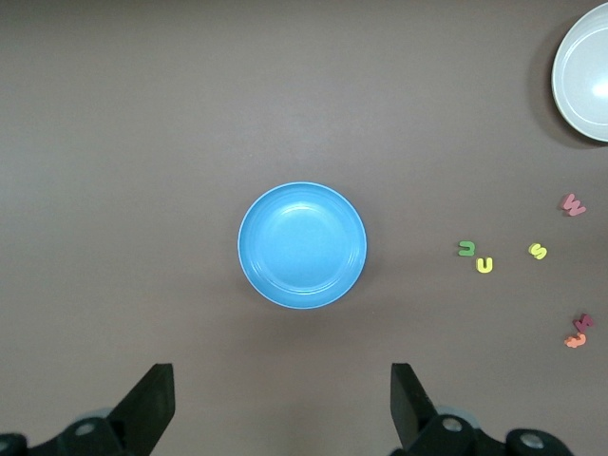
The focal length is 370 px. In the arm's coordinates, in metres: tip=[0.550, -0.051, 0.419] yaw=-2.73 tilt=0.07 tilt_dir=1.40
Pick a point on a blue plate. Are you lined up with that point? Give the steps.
Blue plate: pixel (303, 245)
Going straight down, the gripper lands at: (310, 232)
Offset right in the image: about -0.012 m
Offset up in the image: about -0.021 m
Image right, in the arm's axes = (cos(yaw), sin(yaw)) = (cos(-2.73), sin(-2.73)) = (-0.916, -0.400)
Image up, in the arm's axes = (-sin(yaw), cos(yaw)) = (0.400, -0.916)
Move = offset right * image right + offset up * image up = -0.012 * (-0.916, -0.400) + (-0.021) * (0.400, -0.916) = (0.003, 0.024) m
Goal = tip + move = (0.550, -0.051) + (0.003, 0.024) = (0.553, -0.027) m
Length of the move = sqrt(0.003^2 + 0.024^2) = 0.024 m
Lined up (within 0.02 m)? 0.024 >= 0.02, so no
